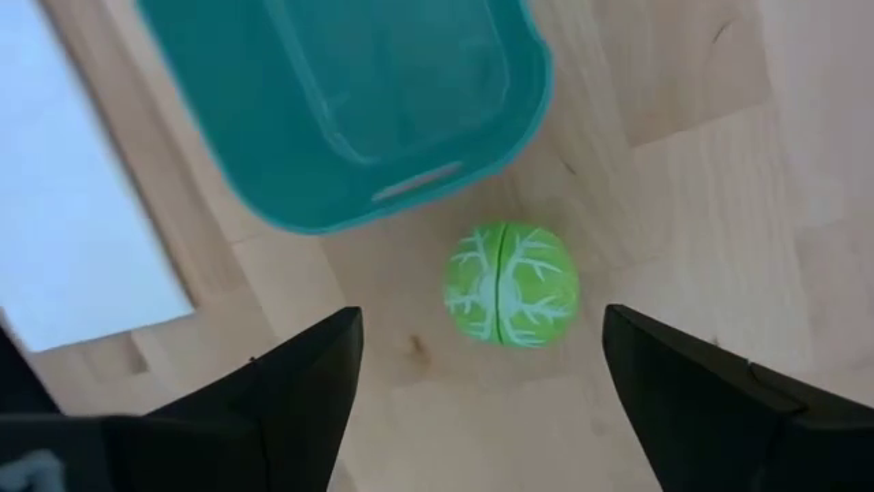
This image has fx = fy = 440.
From the teal tub at <369, 101> to the round light-green produce at <511, 289>: what is the 3D move in camera-relative left/right, up/down and forward/back? Report lengths in cm. Positive means right and down and forward.

[+5.3, +7.3, -2.7]

Is the round light-green produce broader than 10 cm? (Y/N)

N

